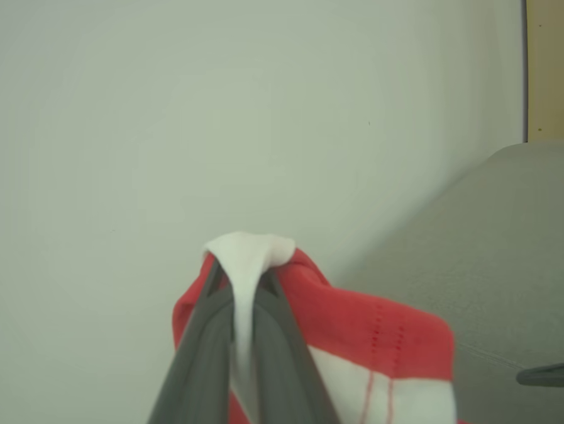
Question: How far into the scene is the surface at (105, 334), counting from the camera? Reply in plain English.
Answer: Somewhere near 42.6 cm.

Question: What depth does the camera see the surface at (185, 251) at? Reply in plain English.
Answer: Around 50.6 cm.

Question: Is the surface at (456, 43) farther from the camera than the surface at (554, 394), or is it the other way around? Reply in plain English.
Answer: It's the surface at (456, 43).

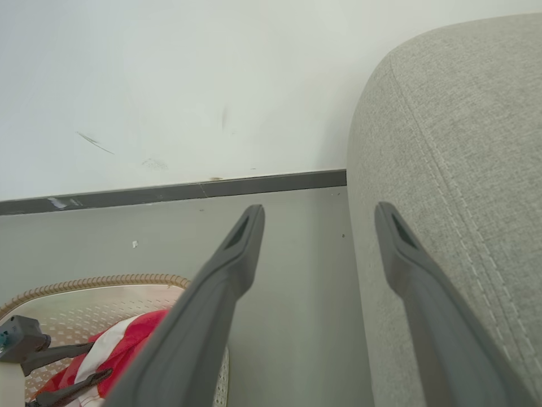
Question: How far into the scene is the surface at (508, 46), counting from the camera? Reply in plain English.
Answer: Somewhere near 18.3 cm.

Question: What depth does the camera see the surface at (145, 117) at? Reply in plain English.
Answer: Around 49.3 cm.

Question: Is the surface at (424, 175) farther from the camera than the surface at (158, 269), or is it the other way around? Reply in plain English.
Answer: It's the surface at (158, 269).

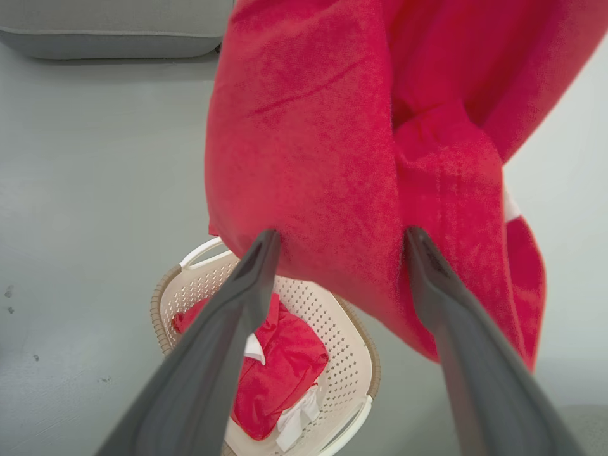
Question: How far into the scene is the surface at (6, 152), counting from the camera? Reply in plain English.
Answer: Somewhere near 47.6 cm.

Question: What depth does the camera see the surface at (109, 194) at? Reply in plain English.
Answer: Around 49.4 cm.

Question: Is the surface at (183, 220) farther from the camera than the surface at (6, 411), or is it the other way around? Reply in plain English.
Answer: It's the surface at (183, 220).

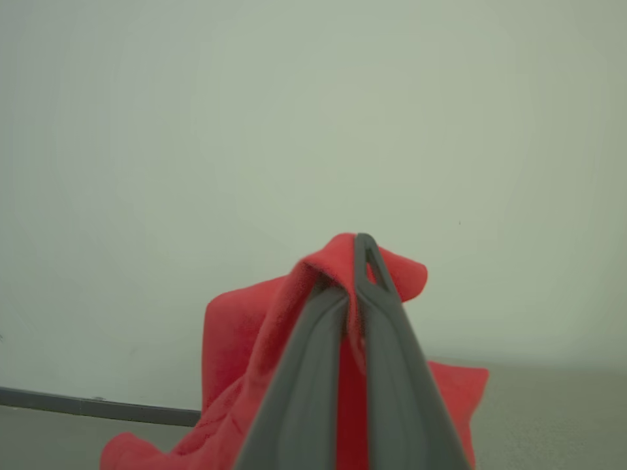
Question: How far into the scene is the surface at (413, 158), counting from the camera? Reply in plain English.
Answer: Somewhere near 53.7 cm.

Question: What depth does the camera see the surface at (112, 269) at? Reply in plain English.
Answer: Around 60.3 cm.

